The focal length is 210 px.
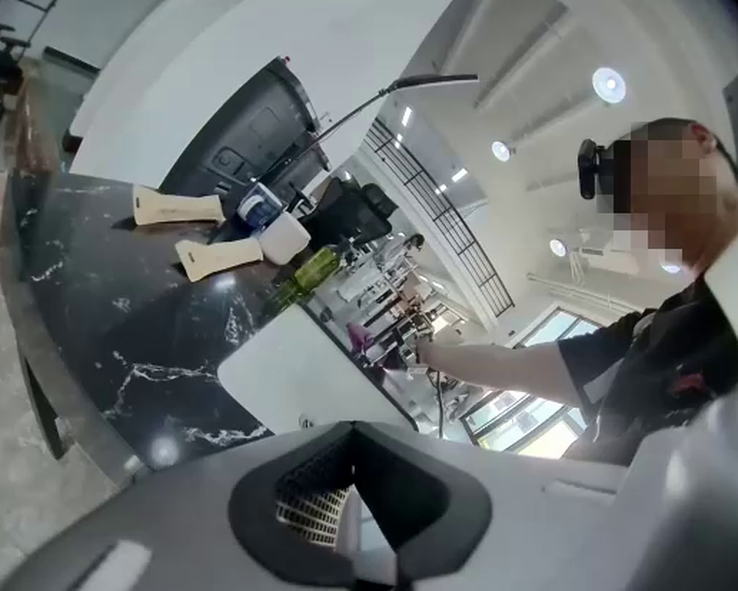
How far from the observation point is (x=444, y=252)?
553.2 centimetres

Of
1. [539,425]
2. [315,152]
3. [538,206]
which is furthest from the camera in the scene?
[538,206]

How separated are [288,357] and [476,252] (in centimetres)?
623.4

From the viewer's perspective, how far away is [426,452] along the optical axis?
0.07 m

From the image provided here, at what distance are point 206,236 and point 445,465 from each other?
381 mm

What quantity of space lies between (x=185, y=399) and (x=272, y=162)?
53.26 inches

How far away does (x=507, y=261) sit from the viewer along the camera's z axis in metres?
5.52

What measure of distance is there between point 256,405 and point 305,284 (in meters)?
0.34

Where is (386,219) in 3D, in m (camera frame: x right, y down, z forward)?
(0.141, -0.585, 1.634)

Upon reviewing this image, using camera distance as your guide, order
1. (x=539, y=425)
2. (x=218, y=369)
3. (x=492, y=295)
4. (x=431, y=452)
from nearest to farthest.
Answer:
(x=431, y=452) → (x=218, y=369) → (x=539, y=425) → (x=492, y=295)

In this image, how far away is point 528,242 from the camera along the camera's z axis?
5.12m

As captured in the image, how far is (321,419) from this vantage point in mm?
255

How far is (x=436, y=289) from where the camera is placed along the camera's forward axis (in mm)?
6203

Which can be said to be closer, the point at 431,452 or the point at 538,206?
the point at 431,452

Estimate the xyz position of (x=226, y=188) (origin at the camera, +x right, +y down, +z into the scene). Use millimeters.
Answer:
(-744, -593, 962)

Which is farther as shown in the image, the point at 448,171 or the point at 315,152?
the point at 448,171

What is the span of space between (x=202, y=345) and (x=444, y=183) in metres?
6.23

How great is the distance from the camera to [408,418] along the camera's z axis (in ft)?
1.72

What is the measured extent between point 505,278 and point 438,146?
3981mm

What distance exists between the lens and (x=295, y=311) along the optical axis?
406 millimetres

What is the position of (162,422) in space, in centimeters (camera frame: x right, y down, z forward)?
(-13.0, 7.9, 8.7)

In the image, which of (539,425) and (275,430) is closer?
(275,430)

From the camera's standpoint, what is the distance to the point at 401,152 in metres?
5.08
